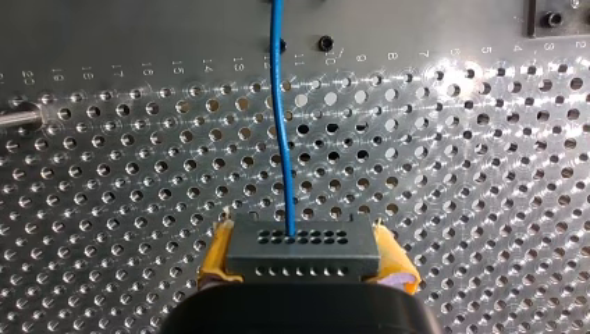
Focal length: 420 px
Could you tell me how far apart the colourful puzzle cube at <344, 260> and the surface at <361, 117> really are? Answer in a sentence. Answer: I can't tell, because I don't see any colourful puzzle cube.
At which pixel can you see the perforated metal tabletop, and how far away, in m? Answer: <451, 173>, 0.292m
